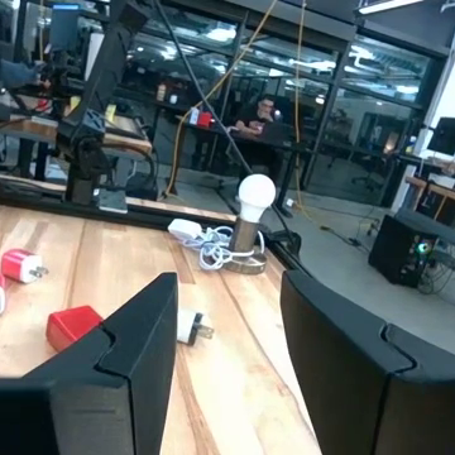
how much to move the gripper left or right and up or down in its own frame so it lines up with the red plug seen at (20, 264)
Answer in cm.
left by 21.8cm, then down by 14.8cm
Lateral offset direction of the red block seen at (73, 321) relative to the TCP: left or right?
left
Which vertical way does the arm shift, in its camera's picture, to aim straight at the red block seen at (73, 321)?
down
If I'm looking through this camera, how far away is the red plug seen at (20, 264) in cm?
approximately 47.0cm
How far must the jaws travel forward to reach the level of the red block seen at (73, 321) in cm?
approximately 23.6cm
